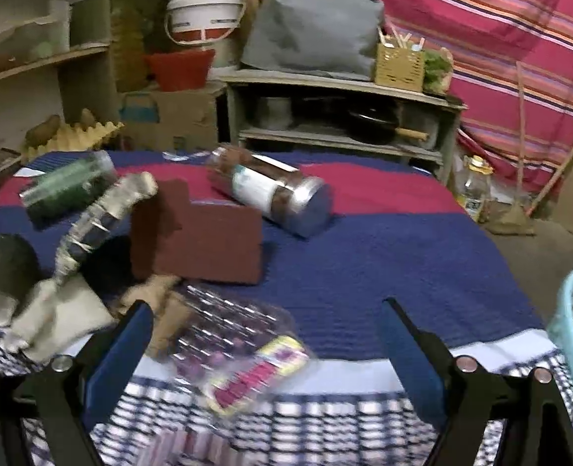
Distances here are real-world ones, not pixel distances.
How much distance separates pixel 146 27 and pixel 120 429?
1.248 metres

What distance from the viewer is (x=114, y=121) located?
0.815 metres

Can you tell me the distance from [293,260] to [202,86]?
2.722 ft

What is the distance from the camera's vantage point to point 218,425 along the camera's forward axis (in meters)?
0.149

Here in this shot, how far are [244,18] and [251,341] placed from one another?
1.187 m

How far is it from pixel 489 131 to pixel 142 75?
1.500 metres

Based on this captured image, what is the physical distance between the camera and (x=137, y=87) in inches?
35.61

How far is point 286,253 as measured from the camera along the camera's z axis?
0.277 m

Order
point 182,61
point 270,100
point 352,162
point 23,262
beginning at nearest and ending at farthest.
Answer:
point 23,262 → point 352,162 → point 182,61 → point 270,100

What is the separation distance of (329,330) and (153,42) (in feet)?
4.039

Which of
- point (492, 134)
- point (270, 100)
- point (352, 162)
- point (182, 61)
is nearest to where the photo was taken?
point (352, 162)

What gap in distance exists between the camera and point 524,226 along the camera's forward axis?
116.6 centimetres

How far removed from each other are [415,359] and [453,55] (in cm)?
137.4

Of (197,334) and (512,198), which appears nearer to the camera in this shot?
(197,334)

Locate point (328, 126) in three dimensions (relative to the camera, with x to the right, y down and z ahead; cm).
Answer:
(15.7, -38.4, 105.8)

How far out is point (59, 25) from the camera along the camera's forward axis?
50.3 cm

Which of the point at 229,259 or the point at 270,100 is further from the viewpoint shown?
the point at 270,100

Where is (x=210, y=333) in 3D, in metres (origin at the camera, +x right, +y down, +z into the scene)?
(-0.050, 0.068, 0.193)

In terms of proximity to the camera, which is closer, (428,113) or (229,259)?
(229,259)

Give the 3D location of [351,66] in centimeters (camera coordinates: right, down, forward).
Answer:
(21.2, -51.5, 84.1)

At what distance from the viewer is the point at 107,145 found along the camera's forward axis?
807mm

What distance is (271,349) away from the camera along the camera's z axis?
188mm

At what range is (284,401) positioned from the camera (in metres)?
0.165
